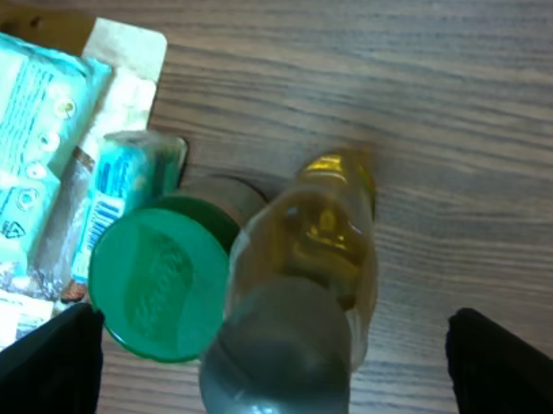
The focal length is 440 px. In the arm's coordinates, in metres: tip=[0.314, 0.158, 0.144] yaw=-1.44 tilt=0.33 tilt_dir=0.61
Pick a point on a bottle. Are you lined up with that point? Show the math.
Bottle: at (283, 357)
Going straight down, the gripper lands at: (283, 329)
Gap right in the picture ~ 0.001 m
Gap up in the picture ~ 0.001 m
Picture right, in the arm's axes = (cos(yaw), sin(yaw)) = (cos(-1.44), sin(-1.44)) = (0.130, -0.991)
Picture up, in the arm's axes = (-sin(yaw), cos(yaw)) = (0.991, 0.130)
Move = gap right * picture right + gap up * picture up = 0.001 * (0.130, -0.991) + 0.001 * (0.991, 0.130) = (0.001, -0.001) m
Target = tip + move = (0.314, 0.158) + (0.001, -0.001) = (0.315, 0.157) m
Length of the move = sqrt(0.001**2 + (-0.001)**2) = 0.001 m
Lined up (within 0.02 m)? 0.001 < 0.02, so yes
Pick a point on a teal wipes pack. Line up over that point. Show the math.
Teal wipes pack: at (8, 107)
Going straight down, the gripper lands at: (283, 329)
Gap right in the picture ~ -0.165 m
Gap up in the picture ~ 0.046 m
Picture right, in the arm's axes = (cos(yaw), sin(yaw)) = (cos(-1.44), sin(-1.44)) = (0.130, -0.991)
Picture up, in the arm's axes = (-sin(yaw), cos(yaw)) = (0.991, 0.130)
Move = gap right * picture right + gap up * picture up = -0.165 * (0.130, -0.991) + 0.046 * (0.991, 0.130) = (0.024, 0.169) m
Target = tip + move = (0.314, 0.158) + (0.024, 0.169) = (0.338, 0.327) m
Length of the move = sqrt(0.024**2 + 0.169**2) = 0.171 m
Lined up before the move (within 0.02 m)? 0.171 >= 0.02, so no
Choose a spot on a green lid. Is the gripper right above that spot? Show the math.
Green lid: at (159, 259)
Going straight down, the gripper lands at: (283, 329)
Gap right in the picture ~ -0.062 m
Gap up in the picture ~ -0.013 m (measured in the arm's xy plane; from this camera angle, the point appears above the landing spot)
Picture right, in the arm's axes = (cos(yaw), sin(yaw)) = (cos(-1.44), sin(-1.44)) = (0.130, -0.991)
Picture up, in the arm's axes = (-sin(yaw), cos(yaw)) = (0.991, 0.130)
Move = gap right * picture right + gap up * picture up = -0.062 * (0.130, -0.991) + (-0.013) * (0.991, 0.130) = (-0.021, 0.060) m
Target = tip + move = (0.314, 0.158) + (-0.021, 0.060) = (0.293, 0.218) m
Length of the move = sqrt((-0.021)**2 + 0.060**2) = 0.064 m
Lined up (within 0.02 m)? 0.064 >= 0.02, so no
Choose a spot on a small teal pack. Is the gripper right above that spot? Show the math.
Small teal pack: at (141, 160)
Going straight down, the gripper lands at: (283, 329)
Gap right in the picture ~ -0.086 m
Gap up in the picture ~ 0.021 m
Picture right, in the arm's axes = (cos(yaw), sin(yaw)) = (cos(-1.44), sin(-1.44)) = (0.130, -0.991)
Picture up, in the arm's axes = (-sin(yaw), cos(yaw)) = (0.991, 0.130)
Move = gap right * picture right + gap up * picture up = -0.086 * (0.130, -0.991) + 0.021 * (0.991, 0.130) = (0.010, 0.088) m
Target = tip + move = (0.314, 0.158) + (0.010, 0.088) = (0.324, 0.246) m
Length of the move = sqrt(0.010**2 + 0.088**2) = 0.089 m
Lined up (within 0.02 m)? 0.089 >= 0.02, so no
